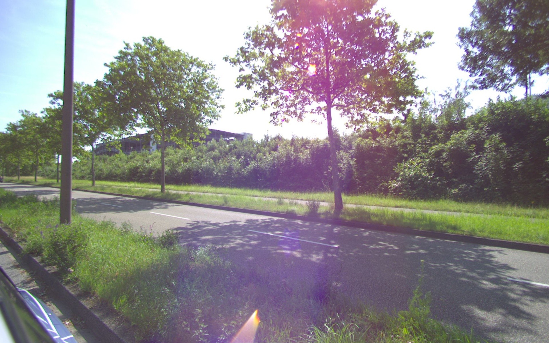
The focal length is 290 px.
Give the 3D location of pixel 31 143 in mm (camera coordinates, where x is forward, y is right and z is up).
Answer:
(47251, -39643, 4444)

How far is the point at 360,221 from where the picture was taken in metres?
9.45

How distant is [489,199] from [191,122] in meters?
19.5

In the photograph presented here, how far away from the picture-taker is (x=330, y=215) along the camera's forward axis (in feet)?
34.4

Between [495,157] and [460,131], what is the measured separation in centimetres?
505

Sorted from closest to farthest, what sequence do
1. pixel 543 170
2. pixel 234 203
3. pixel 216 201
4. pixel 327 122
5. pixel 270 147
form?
1. pixel 327 122
2. pixel 234 203
3. pixel 216 201
4. pixel 543 170
5. pixel 270 147

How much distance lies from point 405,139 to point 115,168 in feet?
178

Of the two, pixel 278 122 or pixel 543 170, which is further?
pixel 543 170

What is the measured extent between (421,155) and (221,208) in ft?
51.8

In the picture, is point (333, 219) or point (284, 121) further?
point (284, 121)

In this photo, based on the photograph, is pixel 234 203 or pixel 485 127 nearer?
pixel 234 203

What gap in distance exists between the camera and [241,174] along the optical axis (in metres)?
30.8

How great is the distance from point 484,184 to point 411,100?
11733 millimetres

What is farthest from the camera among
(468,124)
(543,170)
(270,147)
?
(270,147)

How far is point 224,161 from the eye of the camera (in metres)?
39.3

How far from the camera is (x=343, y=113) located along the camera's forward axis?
15375 mm

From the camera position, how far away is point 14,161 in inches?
2510

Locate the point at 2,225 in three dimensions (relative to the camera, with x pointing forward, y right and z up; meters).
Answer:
(7.23, -6.78, -1.37)

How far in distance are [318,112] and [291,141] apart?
681 inches

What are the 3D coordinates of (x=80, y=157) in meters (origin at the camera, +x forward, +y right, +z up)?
(45.09, -29.96, 1.96)

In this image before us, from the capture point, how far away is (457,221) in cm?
910

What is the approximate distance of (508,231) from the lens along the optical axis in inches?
294

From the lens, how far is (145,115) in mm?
21754
